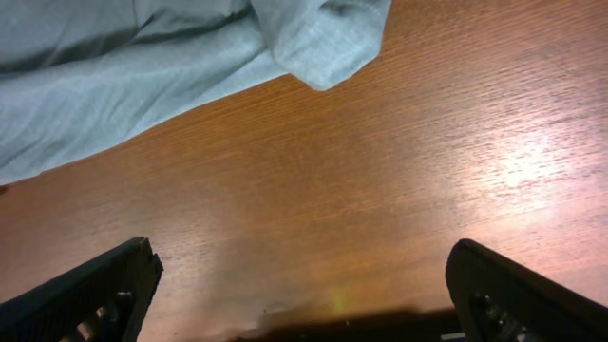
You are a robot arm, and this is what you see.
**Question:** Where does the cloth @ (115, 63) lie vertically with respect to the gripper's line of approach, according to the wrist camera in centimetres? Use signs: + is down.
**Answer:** -5.1

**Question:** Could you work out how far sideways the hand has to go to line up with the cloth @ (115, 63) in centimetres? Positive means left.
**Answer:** 13.0

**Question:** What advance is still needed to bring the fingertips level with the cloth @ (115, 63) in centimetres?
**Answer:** 15.1

